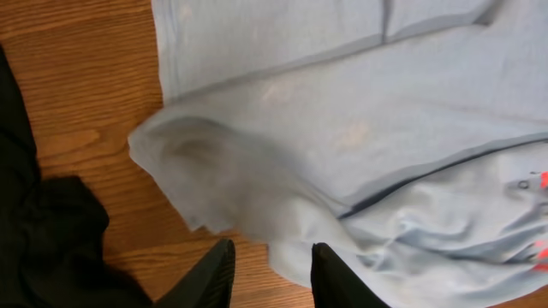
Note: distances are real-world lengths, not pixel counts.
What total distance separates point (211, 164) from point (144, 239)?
104mm

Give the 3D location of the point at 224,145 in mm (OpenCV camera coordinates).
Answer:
(-46, -8, 253)

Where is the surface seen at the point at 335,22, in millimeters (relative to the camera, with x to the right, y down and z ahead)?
(53, -116, 243)

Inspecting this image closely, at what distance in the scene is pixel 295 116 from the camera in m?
0.255

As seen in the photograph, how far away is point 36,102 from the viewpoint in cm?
24.2

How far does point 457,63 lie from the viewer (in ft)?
0.839

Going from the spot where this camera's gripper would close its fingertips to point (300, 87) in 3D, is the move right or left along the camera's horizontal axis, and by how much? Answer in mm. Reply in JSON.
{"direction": "right", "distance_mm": 24}

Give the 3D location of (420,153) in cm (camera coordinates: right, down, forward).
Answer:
(14.2, -0.1, 27.0)

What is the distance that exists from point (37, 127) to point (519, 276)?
503 mm

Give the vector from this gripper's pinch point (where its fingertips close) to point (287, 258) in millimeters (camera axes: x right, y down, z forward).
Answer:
(13, 68, 176)

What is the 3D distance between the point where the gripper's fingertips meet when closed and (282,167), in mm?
168

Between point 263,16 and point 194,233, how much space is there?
212 millimetres

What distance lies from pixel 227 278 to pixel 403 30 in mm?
256

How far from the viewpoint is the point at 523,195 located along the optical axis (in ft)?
0.925

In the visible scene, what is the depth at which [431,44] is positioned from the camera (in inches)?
9.89

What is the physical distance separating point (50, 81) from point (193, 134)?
13.0 cm

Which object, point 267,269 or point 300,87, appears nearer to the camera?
point 300,87

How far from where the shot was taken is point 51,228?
237mm

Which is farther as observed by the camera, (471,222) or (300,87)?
(471,222)

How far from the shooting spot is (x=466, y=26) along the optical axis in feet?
0.819

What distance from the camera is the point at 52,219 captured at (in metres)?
0.237

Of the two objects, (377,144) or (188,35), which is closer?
(188,35)

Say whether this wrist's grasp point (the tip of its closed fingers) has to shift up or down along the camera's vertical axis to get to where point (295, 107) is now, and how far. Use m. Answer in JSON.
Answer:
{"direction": "up", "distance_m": 0.077}

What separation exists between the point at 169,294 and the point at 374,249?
0.829ft

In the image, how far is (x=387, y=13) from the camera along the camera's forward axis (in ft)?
0.800
